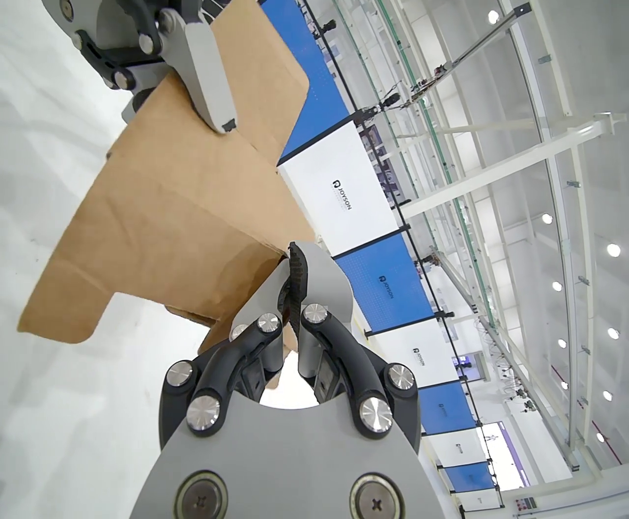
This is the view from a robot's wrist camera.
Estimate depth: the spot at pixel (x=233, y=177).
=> Around 0.130 m.
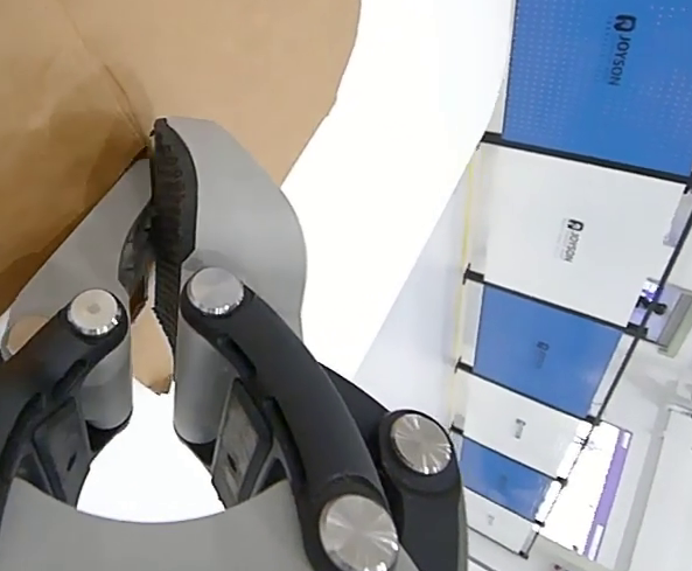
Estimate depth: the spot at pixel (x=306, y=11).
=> Around 0.181 m.
